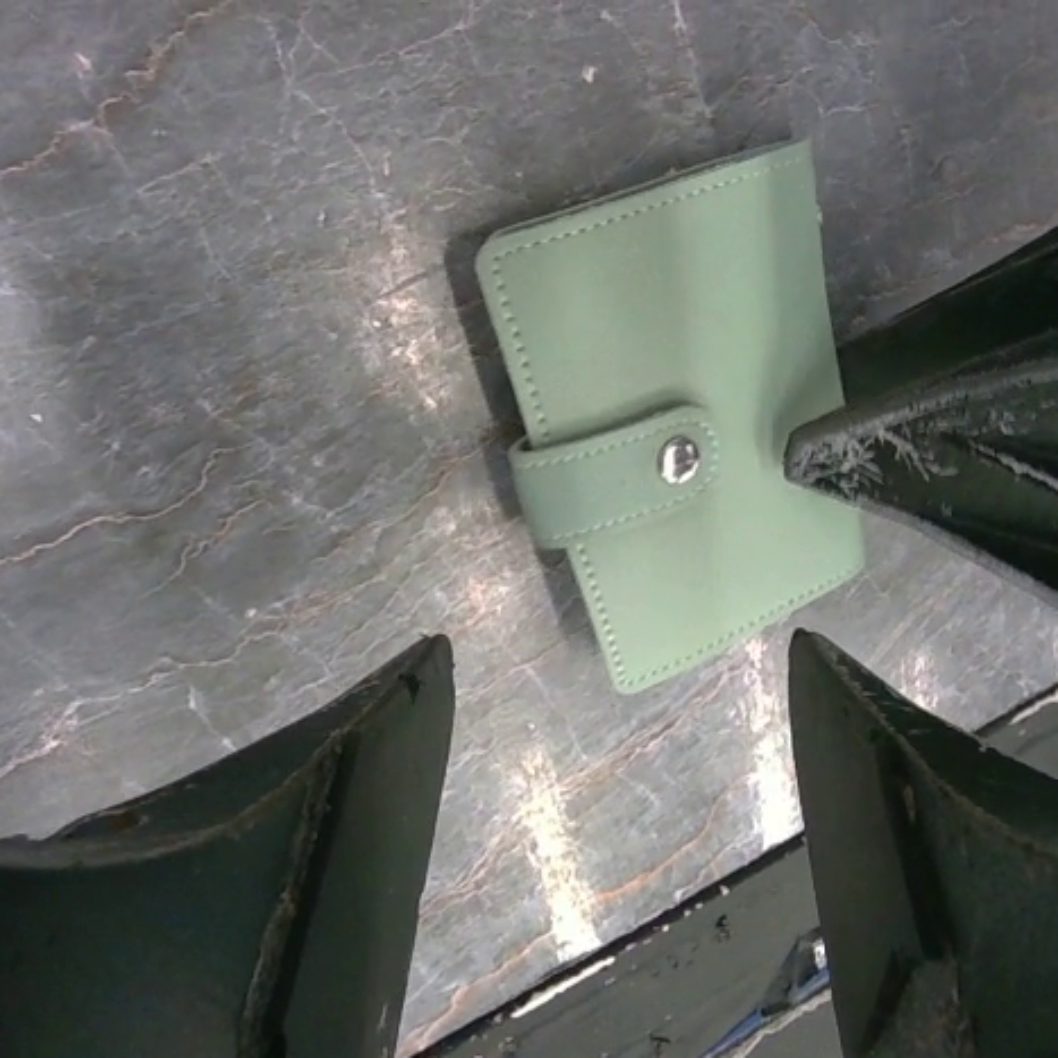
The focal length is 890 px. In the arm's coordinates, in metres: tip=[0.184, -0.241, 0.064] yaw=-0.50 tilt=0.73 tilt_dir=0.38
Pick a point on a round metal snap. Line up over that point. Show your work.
Round metal snap: pixel (678, 458)
Going straight down, the gripper lands at: (496, 566)
Error right in the image ~ 0.035 m
Error up in the image ~ 0.024 m
Image right, in the arm's axes = (cos(yaw), sin(yaw)) = (cos(-0.50), sin(-0.50)) = (0.878, -0.479)
Image up, in the arm's axes = (-sin(yaw), cos(yaw)) = (0.479, 0.878)
Move = error right * image right + error up * image up = 0.035 * (0.878, -0.479) + 0.024 * (0.479, 0.878) = (0.042, 0.004) m
Target = tip + move = (0.184, -0.241) + (0.042, 0.004) = (0.226, -0.237) m
Length of the move = sqrt(0.042**2 + 0.004**2) = 0.042 m
Lined up before moving (within 0.02 m)? 0.042 >= 0.02, so no
